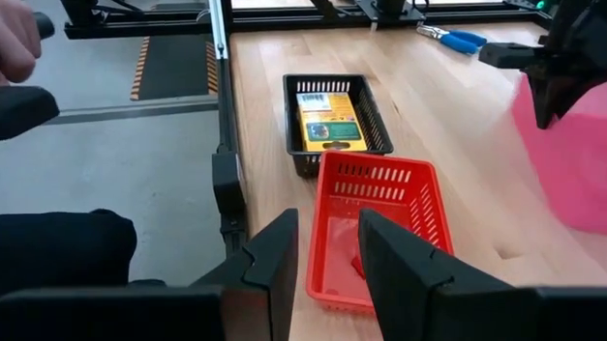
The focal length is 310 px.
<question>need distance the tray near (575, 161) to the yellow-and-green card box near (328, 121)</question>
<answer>approx. 273 mm</answer>
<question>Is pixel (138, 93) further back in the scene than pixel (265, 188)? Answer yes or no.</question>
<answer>yes</answer>
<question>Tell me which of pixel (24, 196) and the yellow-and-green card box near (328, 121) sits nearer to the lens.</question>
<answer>the yellow-and-green card box near (328, 121)</answer>
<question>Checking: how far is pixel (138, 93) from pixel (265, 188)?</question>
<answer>approx. 1831 mm</answer>
